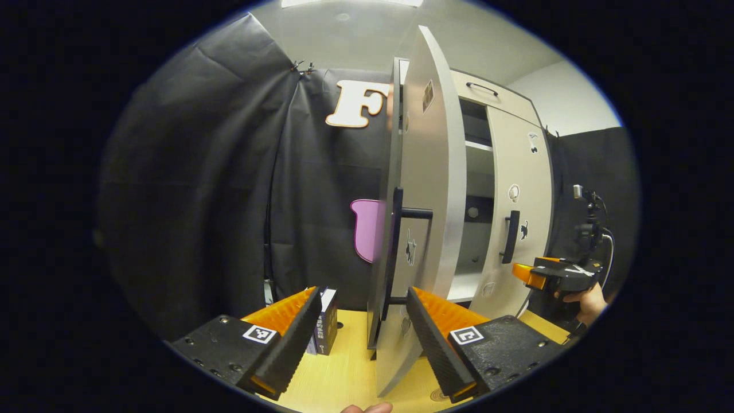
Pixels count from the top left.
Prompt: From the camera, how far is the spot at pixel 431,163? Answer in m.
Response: About 0.160 metres.

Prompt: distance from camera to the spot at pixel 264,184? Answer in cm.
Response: Looks like 58.6 centimetres.

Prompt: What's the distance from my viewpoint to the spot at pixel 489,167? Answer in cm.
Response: The camera is 53.5 centimetres from the spot at pixel 489,167.

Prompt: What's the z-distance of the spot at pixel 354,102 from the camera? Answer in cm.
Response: Estimated at 66.4 centimetres.

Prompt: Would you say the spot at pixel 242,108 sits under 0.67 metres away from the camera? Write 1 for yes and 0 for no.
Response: 1

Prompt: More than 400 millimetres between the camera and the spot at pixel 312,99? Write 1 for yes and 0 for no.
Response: 1

